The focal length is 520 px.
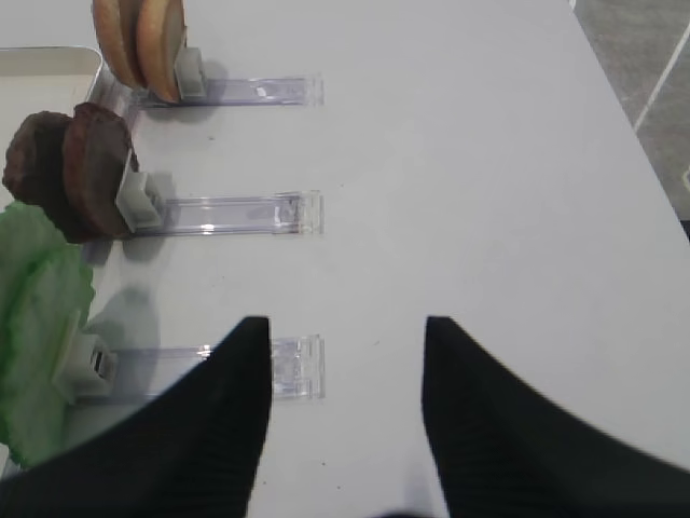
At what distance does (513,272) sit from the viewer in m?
0.376

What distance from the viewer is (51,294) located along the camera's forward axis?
0.269 metres

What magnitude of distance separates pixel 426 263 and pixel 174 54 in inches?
10.83

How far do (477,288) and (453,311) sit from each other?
2.6cm

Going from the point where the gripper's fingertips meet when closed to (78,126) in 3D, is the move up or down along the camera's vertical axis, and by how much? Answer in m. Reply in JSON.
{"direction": "up", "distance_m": 0.096}

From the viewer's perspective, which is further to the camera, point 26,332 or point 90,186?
point 90,186

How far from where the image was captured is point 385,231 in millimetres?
398

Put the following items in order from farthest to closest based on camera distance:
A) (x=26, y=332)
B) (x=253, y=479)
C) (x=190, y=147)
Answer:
(x=190, y=147), (x=26, y=332), (x=253, y=479)

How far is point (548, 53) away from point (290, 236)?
335 mm

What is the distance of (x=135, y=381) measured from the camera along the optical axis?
32.8cm

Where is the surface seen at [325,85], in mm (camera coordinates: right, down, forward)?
(-22, -149, 501)

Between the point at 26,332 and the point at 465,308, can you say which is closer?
the point at 26,332

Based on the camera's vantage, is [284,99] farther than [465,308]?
Yes

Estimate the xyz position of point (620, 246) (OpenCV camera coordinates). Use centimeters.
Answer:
(20.0, 0.3, 39.0)

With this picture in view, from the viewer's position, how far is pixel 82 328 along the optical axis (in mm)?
322

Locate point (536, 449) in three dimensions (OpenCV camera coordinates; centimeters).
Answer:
(2.4, 2.6, 6.7)

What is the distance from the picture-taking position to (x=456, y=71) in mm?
514

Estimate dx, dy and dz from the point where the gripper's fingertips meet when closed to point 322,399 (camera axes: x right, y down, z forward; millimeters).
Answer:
(-15, 71, 199)

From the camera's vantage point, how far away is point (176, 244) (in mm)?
391

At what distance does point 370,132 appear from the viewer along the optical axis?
463 millimetres

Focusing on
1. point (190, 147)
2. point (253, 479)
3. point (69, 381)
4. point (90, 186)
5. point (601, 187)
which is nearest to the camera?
point (253, 479)

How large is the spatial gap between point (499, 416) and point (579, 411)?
0.913 ft

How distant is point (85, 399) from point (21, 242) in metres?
0.116

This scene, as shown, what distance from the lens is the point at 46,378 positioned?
0.889 feet

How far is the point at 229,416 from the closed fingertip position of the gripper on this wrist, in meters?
0.043

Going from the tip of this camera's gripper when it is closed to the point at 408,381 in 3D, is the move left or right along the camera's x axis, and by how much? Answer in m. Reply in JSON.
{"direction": "right", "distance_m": 0.038}

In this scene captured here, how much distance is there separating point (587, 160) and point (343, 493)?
32.6 cm
